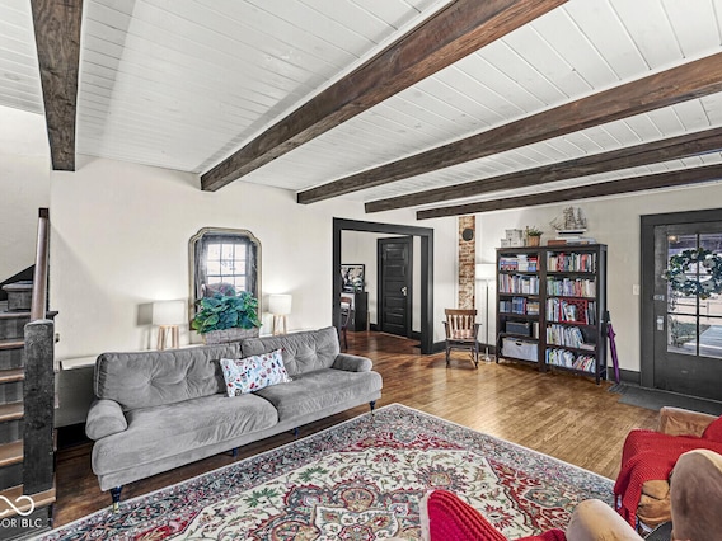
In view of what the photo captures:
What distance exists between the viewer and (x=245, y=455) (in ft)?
10.1

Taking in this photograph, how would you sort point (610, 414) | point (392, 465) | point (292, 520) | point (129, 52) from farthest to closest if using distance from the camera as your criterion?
1. point (610, 414)
2. point (392, 465)
3. point (292, 520)
4. point (129, 52)

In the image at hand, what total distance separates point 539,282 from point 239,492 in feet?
15.2

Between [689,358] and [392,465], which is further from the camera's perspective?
[689,358]

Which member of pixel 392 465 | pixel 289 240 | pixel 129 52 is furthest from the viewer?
pixel 289 240

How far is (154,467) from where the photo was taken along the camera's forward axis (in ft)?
8.53

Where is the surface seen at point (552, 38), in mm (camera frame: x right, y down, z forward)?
(834, -1009, 1659)

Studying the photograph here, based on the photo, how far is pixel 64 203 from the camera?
345 centimetres

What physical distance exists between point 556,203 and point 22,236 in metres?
6.17

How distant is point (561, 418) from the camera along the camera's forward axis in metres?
3.77

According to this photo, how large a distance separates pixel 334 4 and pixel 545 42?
3.08ft

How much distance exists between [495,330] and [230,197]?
15.1 ft

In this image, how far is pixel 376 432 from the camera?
3.44 metres

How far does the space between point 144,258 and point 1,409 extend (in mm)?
1675

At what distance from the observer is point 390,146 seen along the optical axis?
3.18 meters

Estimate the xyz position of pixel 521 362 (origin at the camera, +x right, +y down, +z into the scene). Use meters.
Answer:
(2.47, 1.41, 5.87)

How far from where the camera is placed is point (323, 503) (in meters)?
2.43

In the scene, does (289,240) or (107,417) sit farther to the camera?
(289,240)

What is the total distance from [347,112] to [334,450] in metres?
2.52

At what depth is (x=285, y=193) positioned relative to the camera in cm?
488

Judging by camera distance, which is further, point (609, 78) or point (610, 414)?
point (610, 414)

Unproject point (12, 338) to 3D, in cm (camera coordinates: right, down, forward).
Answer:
(-253, 49, 290)

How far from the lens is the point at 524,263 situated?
223 inches
